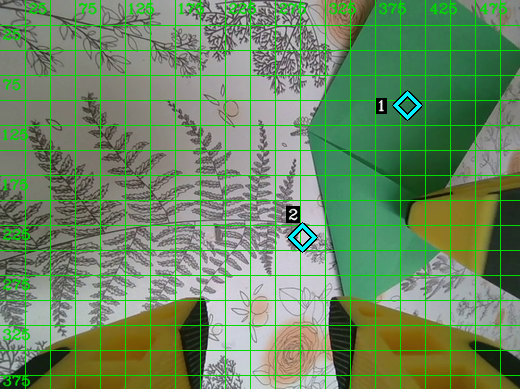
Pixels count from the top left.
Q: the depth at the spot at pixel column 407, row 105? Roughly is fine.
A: 175 millimetres.
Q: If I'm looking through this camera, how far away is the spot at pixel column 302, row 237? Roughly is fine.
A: 174 millimetres.
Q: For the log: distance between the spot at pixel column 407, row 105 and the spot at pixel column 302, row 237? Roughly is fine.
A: 93 millimetres.
